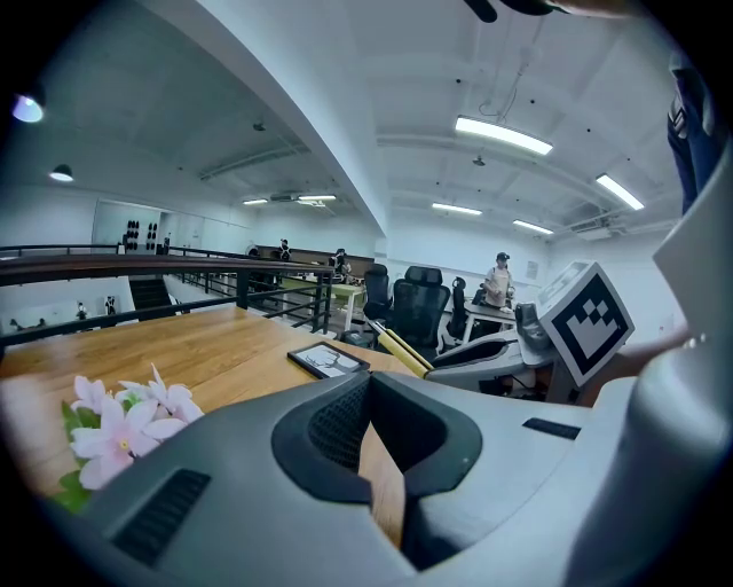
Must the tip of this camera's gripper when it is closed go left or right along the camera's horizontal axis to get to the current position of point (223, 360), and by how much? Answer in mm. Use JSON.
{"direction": "left", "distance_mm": 398}

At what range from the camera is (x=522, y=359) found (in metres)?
0.109

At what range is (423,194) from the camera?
426.0 cm

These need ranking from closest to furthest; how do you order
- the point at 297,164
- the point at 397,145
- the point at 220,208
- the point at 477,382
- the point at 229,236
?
the point at 477,382, the point at 397,145, the point at 297,164, the point at 220,208, the point at 229,236

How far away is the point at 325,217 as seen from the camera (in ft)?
18.368

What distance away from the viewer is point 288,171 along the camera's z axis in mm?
3984

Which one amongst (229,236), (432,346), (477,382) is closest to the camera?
(477,382)

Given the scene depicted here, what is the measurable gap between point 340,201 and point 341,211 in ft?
1.411

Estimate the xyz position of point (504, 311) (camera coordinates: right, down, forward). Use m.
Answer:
(2.165, 0.323, 2.325)

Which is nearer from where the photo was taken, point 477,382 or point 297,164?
point 477,382

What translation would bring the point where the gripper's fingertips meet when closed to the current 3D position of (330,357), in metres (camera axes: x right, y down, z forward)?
(-0.125, 0.154, 0.406)

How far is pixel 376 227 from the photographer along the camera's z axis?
14.204 feet

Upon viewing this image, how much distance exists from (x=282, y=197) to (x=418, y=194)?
162.17 inches

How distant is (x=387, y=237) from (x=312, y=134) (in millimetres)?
4364

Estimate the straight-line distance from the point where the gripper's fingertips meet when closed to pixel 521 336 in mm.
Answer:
149

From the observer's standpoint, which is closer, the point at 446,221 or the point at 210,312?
the point at 210,312

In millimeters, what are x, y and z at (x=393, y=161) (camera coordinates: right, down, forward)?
(562, -2870, 3282)

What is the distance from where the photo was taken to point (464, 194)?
13.064 feet

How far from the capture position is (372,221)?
3.893 metres

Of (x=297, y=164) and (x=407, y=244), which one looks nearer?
(x=297, y=164)

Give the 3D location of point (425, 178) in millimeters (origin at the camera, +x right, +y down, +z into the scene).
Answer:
(1428, -2801, 3745)

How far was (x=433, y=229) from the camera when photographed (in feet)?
16.700

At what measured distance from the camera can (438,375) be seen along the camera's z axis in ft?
0.523

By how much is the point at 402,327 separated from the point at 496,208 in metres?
4.718

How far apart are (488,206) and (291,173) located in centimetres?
555.5

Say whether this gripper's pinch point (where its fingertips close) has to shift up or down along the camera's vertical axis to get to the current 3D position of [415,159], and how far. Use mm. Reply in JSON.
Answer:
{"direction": "up", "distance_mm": 2845}

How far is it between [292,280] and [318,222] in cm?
391.4
